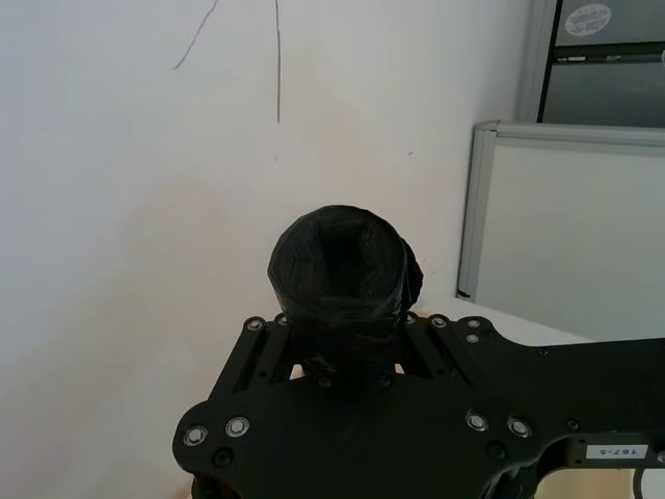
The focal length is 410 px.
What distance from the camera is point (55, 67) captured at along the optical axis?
16.8cm

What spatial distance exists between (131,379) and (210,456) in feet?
0.54

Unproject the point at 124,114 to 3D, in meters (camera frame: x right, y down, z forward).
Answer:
(-0.100, -0.065, 0.195)

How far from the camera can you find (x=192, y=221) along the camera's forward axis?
244mm

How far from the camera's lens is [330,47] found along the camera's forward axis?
0.984 ft

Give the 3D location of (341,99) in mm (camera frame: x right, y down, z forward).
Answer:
(8, -122, 327)

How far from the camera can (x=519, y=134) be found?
0.57 meters

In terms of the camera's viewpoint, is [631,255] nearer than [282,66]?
No

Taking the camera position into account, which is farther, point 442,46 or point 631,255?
point 631,255

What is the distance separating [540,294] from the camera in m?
0.64

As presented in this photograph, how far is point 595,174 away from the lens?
1.789ft

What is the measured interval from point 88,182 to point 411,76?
1.069ft

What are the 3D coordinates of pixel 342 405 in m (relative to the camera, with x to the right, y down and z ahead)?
(0.003, 0.041, 0.109)

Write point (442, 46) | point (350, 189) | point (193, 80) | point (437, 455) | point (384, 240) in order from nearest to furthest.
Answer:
1. point (437, 455)
2. point (384, 240)
3. point (193, 80)
4. point (350, 189)
5. point (442, 46)

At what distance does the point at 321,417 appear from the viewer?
106mm

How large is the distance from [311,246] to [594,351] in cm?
11.5

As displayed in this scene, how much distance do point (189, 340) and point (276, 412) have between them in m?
0.18

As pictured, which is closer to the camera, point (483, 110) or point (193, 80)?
point (193, 80)

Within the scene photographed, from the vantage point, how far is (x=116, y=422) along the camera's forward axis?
235 millimetres

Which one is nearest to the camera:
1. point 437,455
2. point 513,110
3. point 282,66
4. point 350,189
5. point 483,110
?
point 437,455

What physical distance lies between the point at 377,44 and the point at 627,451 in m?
0.33

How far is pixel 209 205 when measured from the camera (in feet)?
0.82

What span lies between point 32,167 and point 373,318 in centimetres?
15.6
